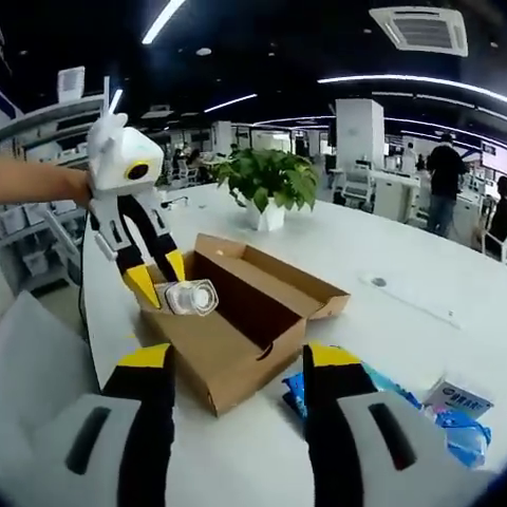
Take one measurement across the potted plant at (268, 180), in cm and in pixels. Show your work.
True size ≈ 22.0 cm
Edge pixels: (250, 149), (284, 209)
Size in pixels = sqrt((284 - 250)^2 + (209 - 149)^2) = 69 px
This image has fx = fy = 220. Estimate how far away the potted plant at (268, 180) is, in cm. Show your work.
Depth = focal length * true size / size in pixels = 220 * 22.0 / 69 = 70.1 cm
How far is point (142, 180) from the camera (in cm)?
21.1
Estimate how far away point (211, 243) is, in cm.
50.6
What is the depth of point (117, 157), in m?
0.17
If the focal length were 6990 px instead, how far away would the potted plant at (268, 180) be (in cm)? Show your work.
Depth = focal length * true size / size in pixels = 6990 * 22.0 / 69 = 2228.7 cm
